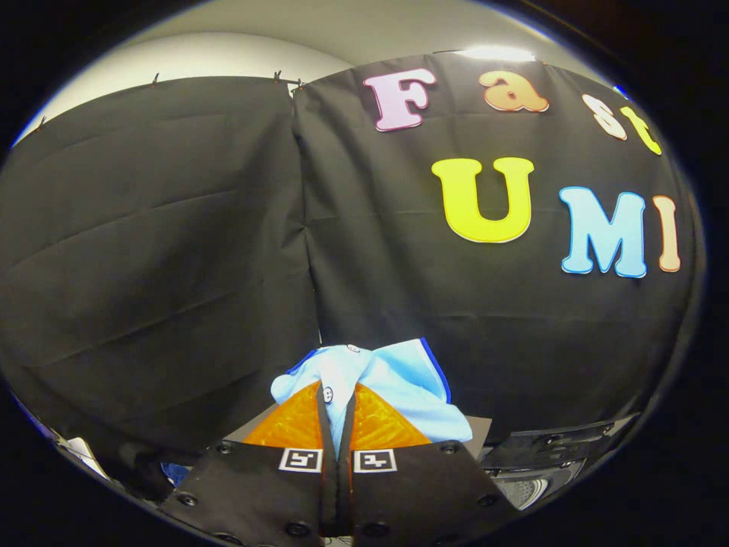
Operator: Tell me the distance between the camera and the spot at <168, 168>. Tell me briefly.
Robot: Its depth is about 509 millimetres.
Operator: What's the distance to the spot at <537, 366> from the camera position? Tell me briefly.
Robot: Depth: 662 millimetres.
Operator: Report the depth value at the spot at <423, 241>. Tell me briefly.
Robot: I'd estimate 787 millimetres.
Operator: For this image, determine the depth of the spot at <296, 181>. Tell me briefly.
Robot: It's roughly 844 millimetres from the lens.
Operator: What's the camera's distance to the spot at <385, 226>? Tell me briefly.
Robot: Roughly 817 millimetres.
